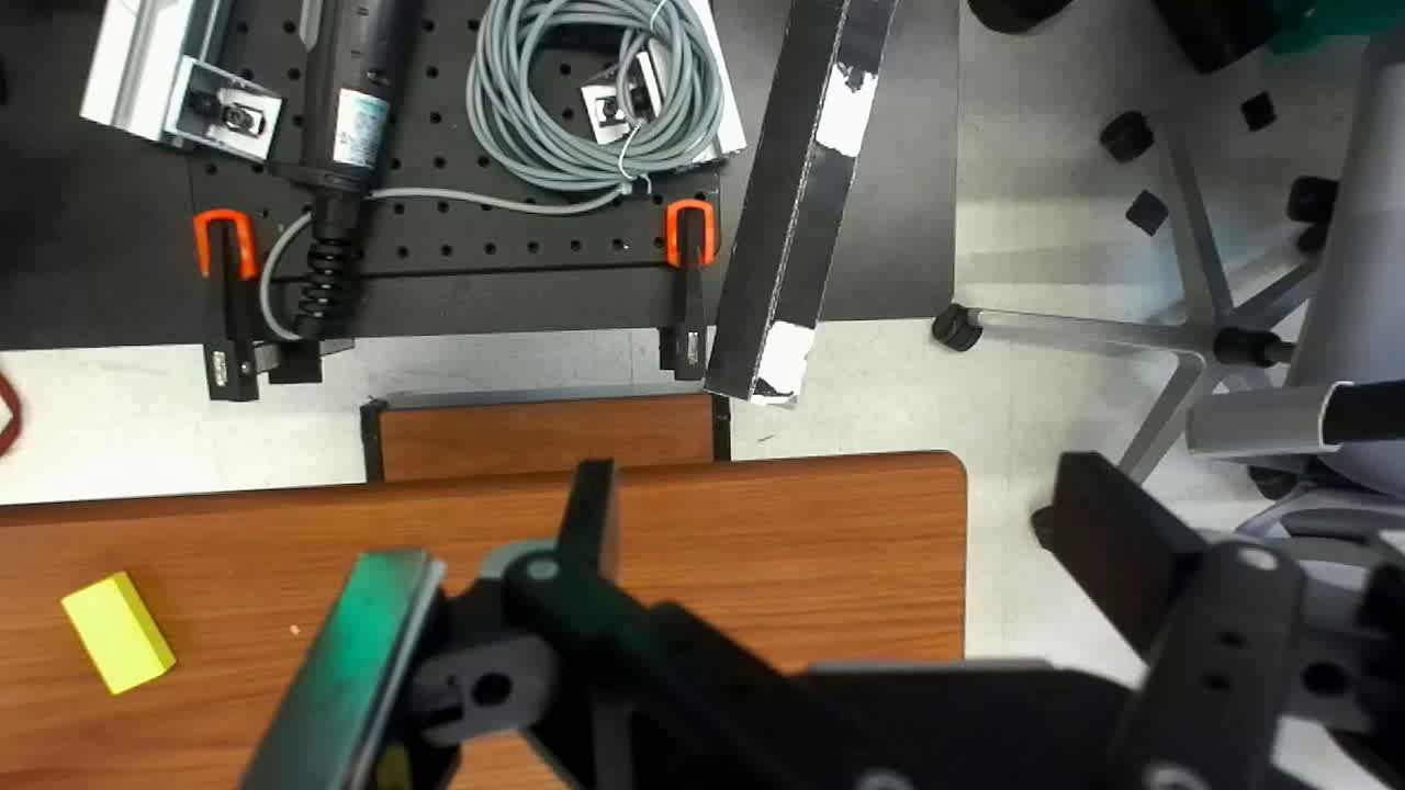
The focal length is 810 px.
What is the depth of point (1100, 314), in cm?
137.9
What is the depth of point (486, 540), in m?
0.471
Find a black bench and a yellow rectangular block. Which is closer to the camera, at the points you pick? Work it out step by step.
Black bench: at (494, 302), depth: about 49.4 cm
Yellow rectangular block: at (119, 634), depth: about 43.4 cm
Compare the depths: 43.4 < 49.4
Answer: yellow rectangular block
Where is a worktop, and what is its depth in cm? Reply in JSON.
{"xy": [790, 548], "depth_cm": 49.7}
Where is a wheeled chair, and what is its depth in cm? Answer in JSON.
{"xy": [1203, 330], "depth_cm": 122.4}
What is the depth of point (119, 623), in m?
0.434
